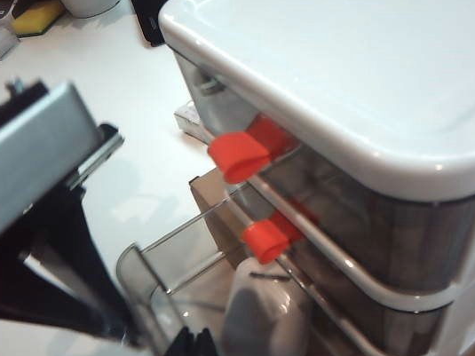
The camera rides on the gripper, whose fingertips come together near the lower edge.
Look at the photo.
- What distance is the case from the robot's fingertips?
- 113 mm
